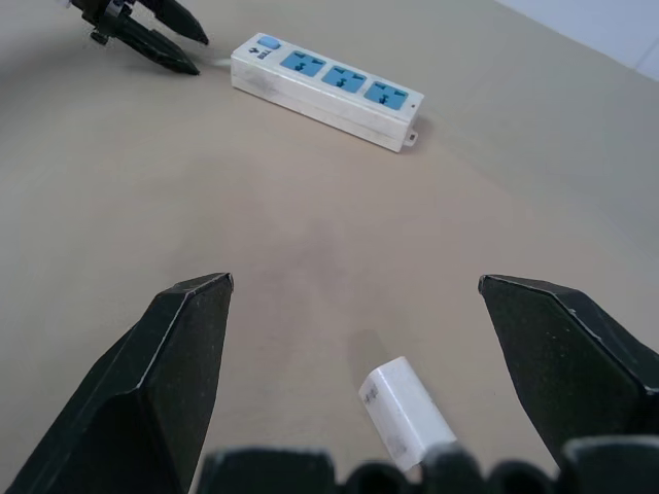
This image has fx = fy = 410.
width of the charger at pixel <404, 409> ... 43 mm.
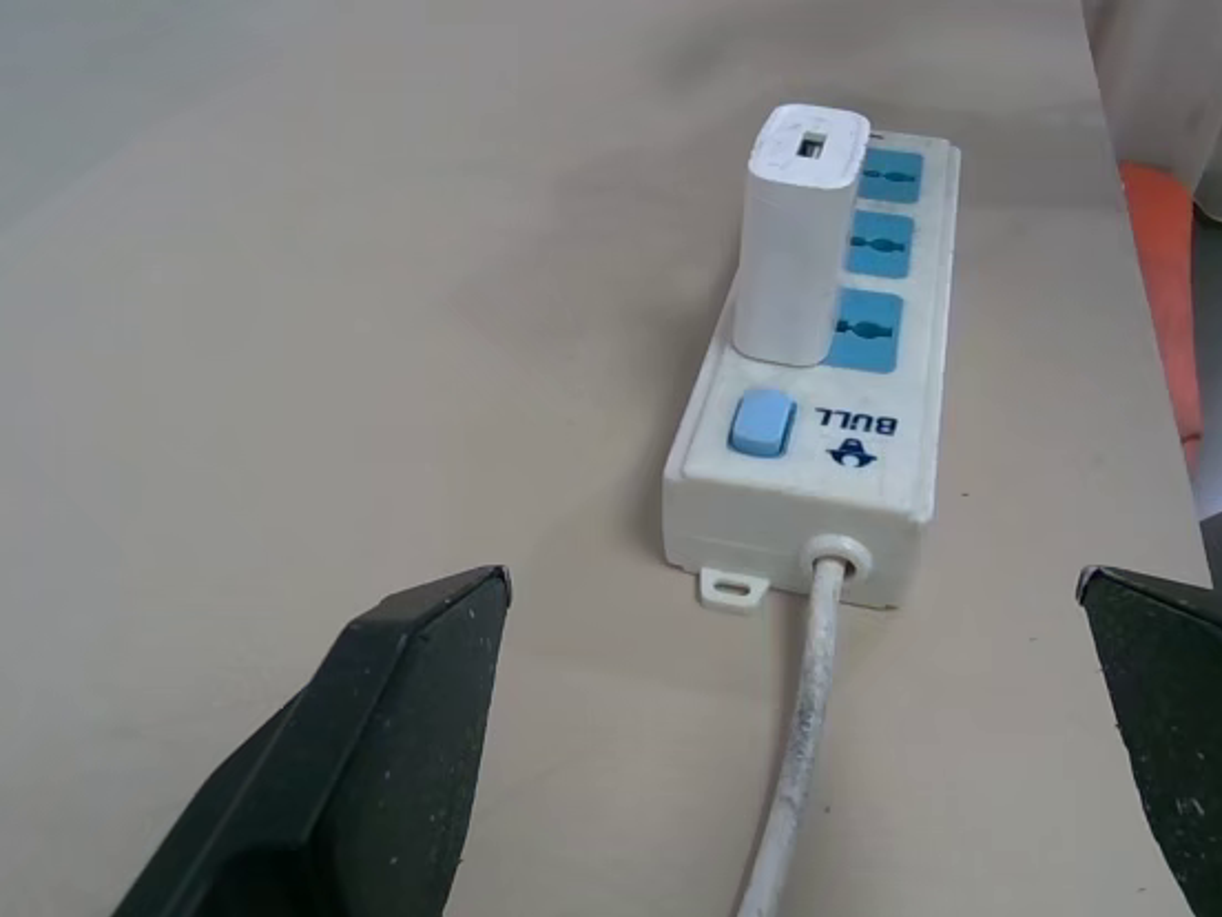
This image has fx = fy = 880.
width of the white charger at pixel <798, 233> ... 22 mm.
